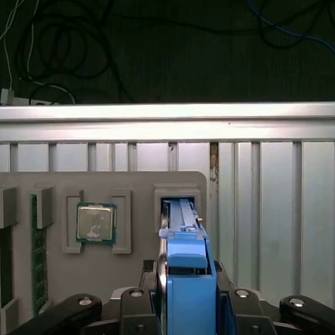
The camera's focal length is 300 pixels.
Check whether the processor chip seen at [96, 223] measures more than 70 millimetres from side to side. Yes or no?
Answer: No
Of the processor chip seen at [96, 223] and the disk seen at [180, 218], which is a longer way from the camera?
Answer: The processor chip
Guess how far the grey tray seen at [139, 183] is from the lens. Use mm. No need to be exact.
Answer: 283 millimetres
